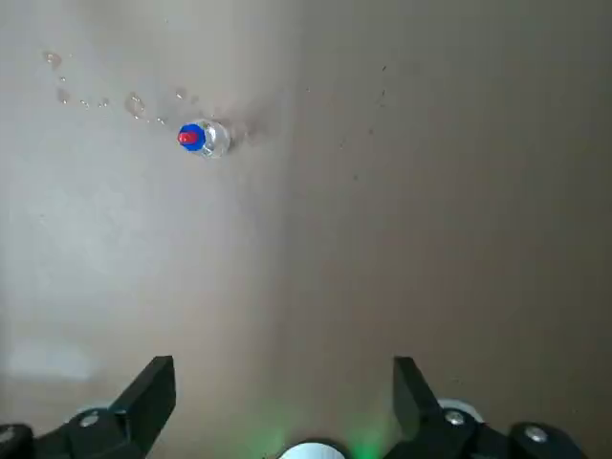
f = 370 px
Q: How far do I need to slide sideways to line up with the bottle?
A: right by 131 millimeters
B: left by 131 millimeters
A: B: left by 131 millimeters
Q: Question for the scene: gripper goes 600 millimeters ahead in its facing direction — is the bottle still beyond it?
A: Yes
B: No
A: B: No
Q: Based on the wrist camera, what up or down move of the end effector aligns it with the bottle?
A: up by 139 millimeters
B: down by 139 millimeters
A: A: up by 139 millimeters
